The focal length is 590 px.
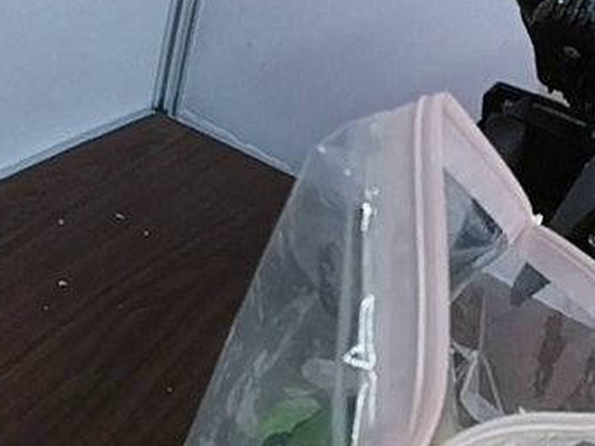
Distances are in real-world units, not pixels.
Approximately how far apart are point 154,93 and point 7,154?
0.847 ft

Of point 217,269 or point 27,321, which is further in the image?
point 217,269

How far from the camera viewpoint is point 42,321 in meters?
0.419

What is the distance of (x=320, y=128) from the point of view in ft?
2.407

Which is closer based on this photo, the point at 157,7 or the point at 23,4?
the point at 23,4

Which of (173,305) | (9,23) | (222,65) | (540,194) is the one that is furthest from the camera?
(222,65)

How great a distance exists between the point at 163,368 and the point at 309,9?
0.465 metres

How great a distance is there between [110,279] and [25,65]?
25.9 centimetres

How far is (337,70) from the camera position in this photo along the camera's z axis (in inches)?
27.37

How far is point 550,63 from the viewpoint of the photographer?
0.238 m

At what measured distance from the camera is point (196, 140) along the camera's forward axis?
0.718 metres

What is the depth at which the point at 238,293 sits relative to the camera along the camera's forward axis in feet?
1.666

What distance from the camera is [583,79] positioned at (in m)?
0.230

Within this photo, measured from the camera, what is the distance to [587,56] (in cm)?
21.4

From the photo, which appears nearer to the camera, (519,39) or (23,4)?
(23,4)

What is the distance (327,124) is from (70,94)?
1.034 feet

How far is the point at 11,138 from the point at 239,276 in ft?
0.984

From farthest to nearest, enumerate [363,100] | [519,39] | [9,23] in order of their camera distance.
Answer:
[363,100] → [519,39] → [9,23]

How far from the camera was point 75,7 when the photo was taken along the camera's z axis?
584 millimetres

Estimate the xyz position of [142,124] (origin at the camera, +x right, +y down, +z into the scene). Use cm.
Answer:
(-19.7, -12.5, 72.0)

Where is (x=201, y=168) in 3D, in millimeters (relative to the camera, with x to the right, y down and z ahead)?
(-110, -63, 669)

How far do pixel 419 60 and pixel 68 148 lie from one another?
412 millimetres

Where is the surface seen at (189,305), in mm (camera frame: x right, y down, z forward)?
(-90, 68, 477)
